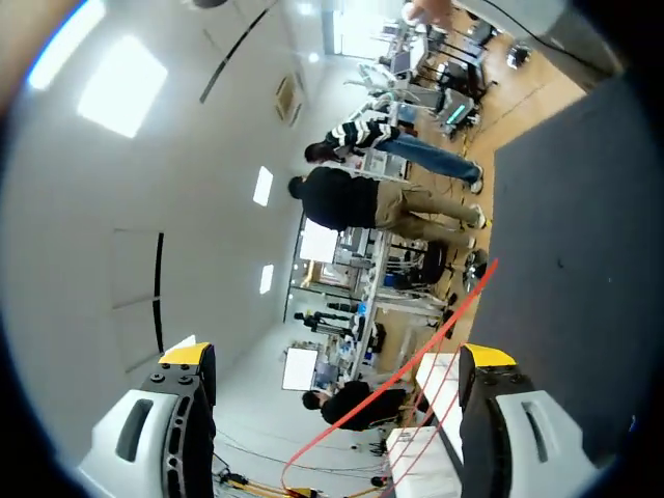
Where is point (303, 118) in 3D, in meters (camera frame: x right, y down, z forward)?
(-0.762, -3.032, 4.194)

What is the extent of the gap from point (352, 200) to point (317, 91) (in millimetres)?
4257

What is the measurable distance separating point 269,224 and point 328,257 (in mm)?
2325

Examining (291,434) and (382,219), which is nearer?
(382,219)

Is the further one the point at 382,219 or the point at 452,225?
the point at 452,225

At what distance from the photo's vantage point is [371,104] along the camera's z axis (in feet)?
6.531

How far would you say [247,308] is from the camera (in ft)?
12.570

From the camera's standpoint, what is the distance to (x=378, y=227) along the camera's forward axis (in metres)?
1.551

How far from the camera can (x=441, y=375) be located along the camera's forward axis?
0.944 feet

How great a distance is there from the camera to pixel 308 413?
8.642 feet

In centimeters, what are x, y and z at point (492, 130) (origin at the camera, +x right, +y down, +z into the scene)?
(134.7, -107.8, 131.7)

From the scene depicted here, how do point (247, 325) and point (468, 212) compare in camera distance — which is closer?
point (468, 212)

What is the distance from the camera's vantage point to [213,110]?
1.605 metres

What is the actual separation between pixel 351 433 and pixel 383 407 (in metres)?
1.462

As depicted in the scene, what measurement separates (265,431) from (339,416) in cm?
153.2

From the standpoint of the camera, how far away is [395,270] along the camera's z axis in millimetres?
2915

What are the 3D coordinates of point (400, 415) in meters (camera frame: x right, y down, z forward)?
(0.729, 1.853, 1.934)

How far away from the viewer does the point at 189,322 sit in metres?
2.072

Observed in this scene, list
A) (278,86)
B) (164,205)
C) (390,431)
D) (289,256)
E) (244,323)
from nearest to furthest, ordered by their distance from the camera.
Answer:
(164,205) < (390,431) < (278,86) < (244,323) < (289,256)

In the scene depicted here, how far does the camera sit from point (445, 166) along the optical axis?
4.866 ft

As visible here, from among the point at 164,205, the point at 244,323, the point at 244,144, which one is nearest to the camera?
the point at 164,205

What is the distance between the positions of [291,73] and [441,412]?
4414 millimetres

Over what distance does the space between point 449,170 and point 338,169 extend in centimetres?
89.4
